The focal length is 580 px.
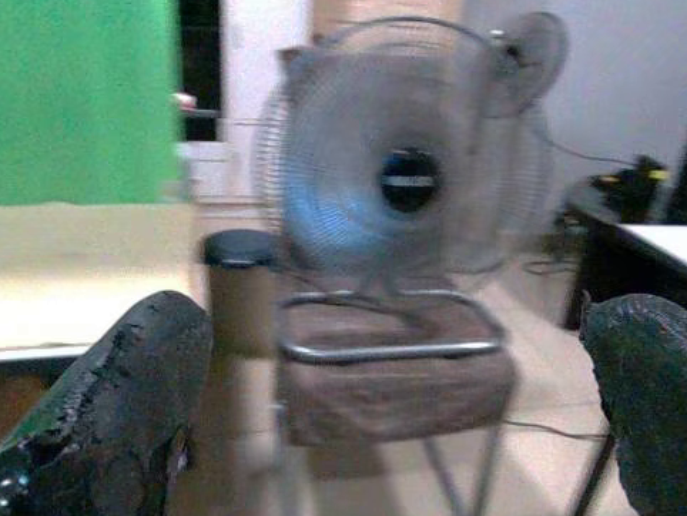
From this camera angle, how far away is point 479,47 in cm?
79.6

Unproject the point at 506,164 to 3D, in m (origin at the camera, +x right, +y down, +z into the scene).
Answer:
(0.232, -0.132, 0.820)

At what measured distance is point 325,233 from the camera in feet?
2.785

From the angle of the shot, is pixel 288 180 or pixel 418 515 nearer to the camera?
pixel 288 180

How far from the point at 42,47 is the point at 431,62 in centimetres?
47.1

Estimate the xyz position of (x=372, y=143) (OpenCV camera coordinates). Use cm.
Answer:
(4.0, -15.6, 79.3)

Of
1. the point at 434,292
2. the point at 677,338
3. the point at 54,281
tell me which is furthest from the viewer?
the point at 434,292

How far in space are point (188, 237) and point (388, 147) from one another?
0.326 metres

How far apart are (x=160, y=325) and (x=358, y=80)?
751 mm

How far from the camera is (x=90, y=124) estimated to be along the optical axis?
0.634 m

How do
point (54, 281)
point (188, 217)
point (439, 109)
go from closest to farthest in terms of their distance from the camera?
point (54, 281)
point (188, 217)
point (439, 109)

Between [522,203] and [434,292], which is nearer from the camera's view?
[522,203]

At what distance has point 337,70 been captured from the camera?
0.792 meters

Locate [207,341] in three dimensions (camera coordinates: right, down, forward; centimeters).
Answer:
(-2.4, 1.5, 10.3)

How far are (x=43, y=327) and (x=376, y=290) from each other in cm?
63.9

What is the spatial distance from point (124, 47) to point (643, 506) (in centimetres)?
64.7

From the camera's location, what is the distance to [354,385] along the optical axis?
827mm

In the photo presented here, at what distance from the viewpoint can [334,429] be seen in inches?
33.29

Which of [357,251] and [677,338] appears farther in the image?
[357,251]

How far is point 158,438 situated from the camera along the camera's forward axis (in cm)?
7.8

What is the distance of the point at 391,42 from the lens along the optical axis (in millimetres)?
793

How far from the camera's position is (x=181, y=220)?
0.626m

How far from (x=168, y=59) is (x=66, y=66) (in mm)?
104
